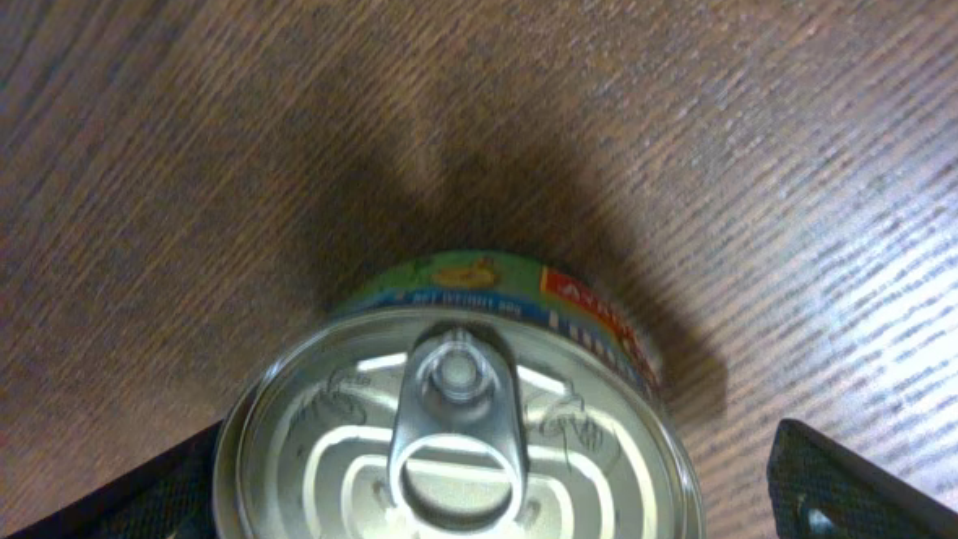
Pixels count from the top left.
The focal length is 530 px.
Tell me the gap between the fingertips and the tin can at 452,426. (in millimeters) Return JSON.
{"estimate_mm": 26}

